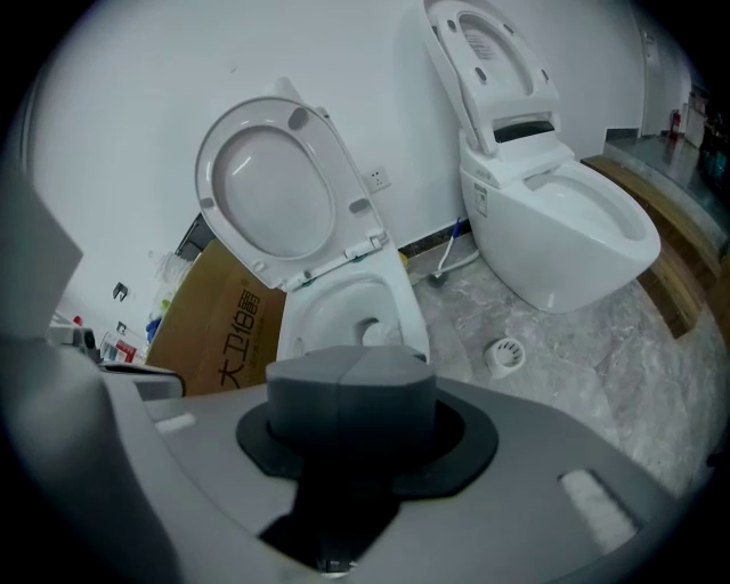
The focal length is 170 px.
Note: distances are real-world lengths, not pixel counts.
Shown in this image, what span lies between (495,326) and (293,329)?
2.157 ft

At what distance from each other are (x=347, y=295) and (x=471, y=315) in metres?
0.469

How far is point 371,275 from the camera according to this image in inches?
15.87

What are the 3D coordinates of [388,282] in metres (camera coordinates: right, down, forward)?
(0.043, -0.014, 0.354)

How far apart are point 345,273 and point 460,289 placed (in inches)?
19.68

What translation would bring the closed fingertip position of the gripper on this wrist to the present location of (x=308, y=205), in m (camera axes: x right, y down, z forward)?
(-0.116, -0.228, 0.222)

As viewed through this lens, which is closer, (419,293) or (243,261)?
(243,261)

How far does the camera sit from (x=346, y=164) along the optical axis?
269 millimetres

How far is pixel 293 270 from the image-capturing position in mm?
432

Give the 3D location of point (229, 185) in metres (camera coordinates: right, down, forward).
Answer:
(-0.289, -0.218, 0.271)

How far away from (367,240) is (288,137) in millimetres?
262

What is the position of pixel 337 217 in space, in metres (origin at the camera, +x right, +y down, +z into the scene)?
(-0.063, -0.149, 0.338)

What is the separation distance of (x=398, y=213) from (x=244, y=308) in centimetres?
70.0

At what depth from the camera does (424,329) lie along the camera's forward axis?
0.869 ft

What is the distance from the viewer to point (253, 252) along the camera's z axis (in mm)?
371

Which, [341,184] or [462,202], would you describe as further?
[462,202]

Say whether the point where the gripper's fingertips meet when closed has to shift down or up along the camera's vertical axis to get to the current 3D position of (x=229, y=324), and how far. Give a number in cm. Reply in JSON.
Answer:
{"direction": "down", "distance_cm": 5.7}

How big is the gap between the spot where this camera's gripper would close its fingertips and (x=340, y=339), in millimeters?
426

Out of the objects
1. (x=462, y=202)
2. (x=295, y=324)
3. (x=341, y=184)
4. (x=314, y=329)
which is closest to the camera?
(x=341, y=184)

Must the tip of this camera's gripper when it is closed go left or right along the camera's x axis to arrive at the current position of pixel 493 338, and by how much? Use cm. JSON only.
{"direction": "right", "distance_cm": 44.5}

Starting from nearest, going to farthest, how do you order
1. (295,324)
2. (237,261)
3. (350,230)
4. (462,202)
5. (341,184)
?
(341,184) → (350,230) → (295,324) → (237,261) → (462,202)

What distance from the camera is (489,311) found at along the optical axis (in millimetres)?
561

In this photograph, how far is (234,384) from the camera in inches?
14.90

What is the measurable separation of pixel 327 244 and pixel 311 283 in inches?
5.28

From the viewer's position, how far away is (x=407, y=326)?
280mm

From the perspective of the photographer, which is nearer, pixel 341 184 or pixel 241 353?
pixel 341 184

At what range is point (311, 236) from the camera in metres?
0.379
